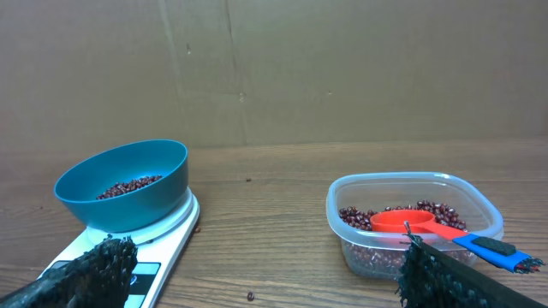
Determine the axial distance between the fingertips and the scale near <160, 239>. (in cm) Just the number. 19.9
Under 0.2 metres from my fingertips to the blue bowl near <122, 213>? No
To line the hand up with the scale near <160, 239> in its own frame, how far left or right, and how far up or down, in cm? left: 14.2 and down: 17.4
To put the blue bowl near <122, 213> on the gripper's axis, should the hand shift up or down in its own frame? down
